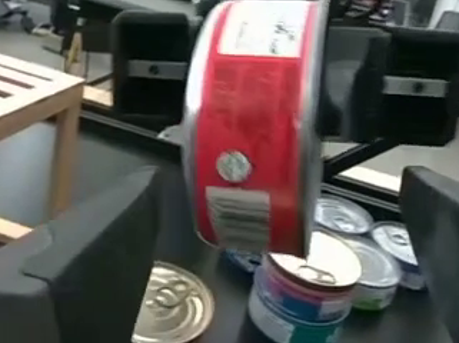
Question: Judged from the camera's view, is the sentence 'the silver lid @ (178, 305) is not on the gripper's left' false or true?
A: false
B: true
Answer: A

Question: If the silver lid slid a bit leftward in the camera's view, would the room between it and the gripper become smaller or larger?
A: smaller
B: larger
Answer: B

